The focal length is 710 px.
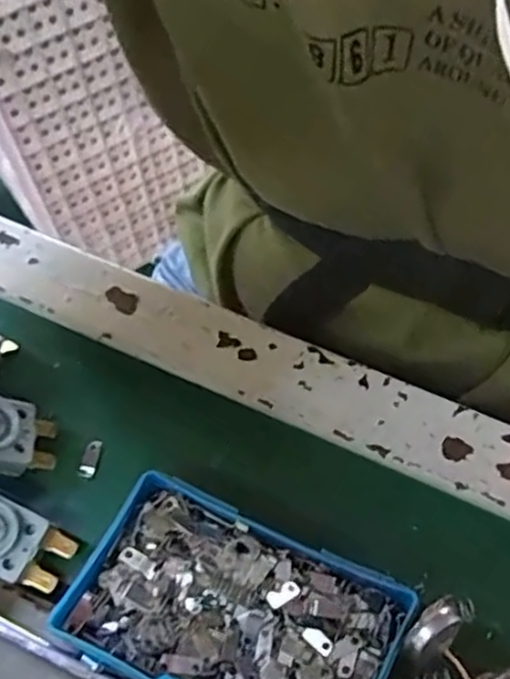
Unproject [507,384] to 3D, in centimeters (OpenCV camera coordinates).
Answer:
(11.8, 2.1, 32.4)

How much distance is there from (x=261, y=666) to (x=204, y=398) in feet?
0.387

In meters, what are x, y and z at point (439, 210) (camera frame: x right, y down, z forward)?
(0.070, -0.047, 0.276)

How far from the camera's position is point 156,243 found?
1.215m

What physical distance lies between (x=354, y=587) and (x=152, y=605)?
7.6cm

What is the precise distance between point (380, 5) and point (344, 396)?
0.480 ft

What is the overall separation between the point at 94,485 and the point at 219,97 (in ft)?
0.520

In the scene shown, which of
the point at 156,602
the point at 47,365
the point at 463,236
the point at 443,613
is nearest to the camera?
the point at 443,613

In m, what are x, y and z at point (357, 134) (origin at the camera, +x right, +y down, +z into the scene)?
(0.037, -0.071, 0.271)

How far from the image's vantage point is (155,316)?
336mm

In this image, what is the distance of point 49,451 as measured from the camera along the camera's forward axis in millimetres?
304

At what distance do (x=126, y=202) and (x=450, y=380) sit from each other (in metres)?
0.864

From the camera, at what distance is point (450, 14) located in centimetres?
22.0

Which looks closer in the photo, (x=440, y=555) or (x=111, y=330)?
(x=440, y=555)

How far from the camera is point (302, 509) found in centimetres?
28.3

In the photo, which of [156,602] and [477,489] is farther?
[477,489]

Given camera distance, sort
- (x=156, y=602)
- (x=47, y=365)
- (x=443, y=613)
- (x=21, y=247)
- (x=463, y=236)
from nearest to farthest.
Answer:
(x=443, y=613), (x=156, y=602), (x=463, y=236), (x=47, y=365), (x=21, y=247)

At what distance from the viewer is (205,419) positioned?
30.7 centimetres

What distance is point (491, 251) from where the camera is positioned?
0.276 metres

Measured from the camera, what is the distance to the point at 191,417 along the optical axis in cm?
30.8

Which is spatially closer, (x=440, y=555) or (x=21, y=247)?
(x=440, y=555)

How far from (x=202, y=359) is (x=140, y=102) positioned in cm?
76.5

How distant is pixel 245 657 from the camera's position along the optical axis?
24.6cm
